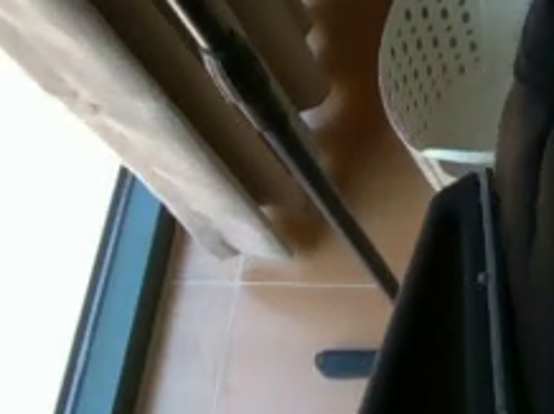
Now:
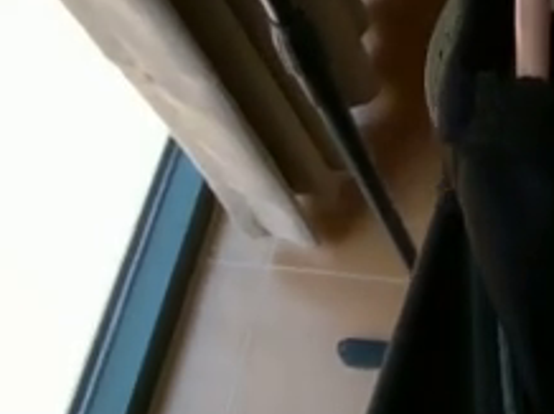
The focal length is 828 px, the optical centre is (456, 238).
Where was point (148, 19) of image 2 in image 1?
[84, 46]
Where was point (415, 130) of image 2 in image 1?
[373, 127]
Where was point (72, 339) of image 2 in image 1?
[42, 375]
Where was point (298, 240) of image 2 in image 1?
[268, 253]
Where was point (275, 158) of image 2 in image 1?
[234, 174]
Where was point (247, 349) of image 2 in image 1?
[224, 370]
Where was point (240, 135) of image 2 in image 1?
[194, 155]
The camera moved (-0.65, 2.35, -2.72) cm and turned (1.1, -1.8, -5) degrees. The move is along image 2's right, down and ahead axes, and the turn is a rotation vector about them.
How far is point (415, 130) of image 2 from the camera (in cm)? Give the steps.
Match in image 1: (373, 127)
Lens distortion: small
With the camera's turn undone = (373, 127) rotated by (-1.1, 1.8, 5) degrees = (409, 138)
Parallax in y = 138 - 130 = 8 px, too small to triangulate
Depth by eye ~ 149.0 cm
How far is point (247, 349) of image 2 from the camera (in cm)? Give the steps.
Match in image 1: (224, 370)
Lens distortion: small
With the camera's turn undone = (224, 370) rotated by (-1.1, 1.8, 5) degrees = (240, 366)
Parallax in y = 366 - 349 = 17 px
Pixels from centre = 366 - 238 = 128 px
Depth = (focal length * move down - pixels from centre * move ahead) / parallax = (828 * 2.35 - 128 * (-2.72)) / 17 = (1945.8 - (-348.16)) / 17 = 2293.96 / 17 = 134.9 cm
